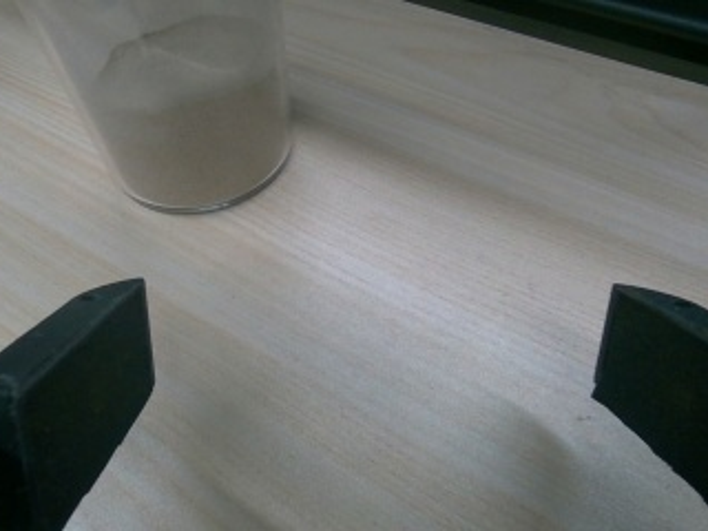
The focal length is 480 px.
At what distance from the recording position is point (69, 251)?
160 mm

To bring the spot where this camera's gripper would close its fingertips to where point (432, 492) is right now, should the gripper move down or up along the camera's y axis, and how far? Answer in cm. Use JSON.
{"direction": "down", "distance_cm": 5.0}

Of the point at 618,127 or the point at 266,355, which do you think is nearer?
the point at 266,355

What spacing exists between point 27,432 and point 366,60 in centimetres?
20.9

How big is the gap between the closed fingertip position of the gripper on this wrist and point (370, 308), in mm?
38

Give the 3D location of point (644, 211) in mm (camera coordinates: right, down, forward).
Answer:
(103, -19, 175)

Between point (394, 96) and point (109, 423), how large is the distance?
0.18 m

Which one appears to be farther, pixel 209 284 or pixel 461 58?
pixel 461 58

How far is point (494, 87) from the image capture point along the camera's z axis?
0.21m

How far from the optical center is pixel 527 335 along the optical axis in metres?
0.15

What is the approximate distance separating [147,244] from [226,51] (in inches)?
2.76

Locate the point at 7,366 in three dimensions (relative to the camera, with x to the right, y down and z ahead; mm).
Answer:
(-44, 13, 58)

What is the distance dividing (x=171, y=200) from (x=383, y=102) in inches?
3.88

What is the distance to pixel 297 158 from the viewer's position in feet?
0.61

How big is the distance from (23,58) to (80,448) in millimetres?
234

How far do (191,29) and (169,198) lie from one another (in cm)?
6.1

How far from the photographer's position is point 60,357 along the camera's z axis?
0.06m

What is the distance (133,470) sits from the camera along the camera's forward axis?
121 millimetres

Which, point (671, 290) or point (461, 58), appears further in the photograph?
point (461, 58)

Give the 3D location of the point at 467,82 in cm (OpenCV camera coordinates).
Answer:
(5.0, -8.1, 21.5)

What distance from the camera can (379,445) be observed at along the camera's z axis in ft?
0.41

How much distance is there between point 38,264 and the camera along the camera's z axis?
6.17 inches

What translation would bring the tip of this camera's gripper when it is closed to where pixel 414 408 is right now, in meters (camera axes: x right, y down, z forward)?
(0.014, 0.033, 0.020)

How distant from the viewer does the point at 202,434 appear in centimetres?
12.6

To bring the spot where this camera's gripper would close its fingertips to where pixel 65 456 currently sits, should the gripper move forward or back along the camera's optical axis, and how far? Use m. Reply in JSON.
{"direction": "back", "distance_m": 0.050}
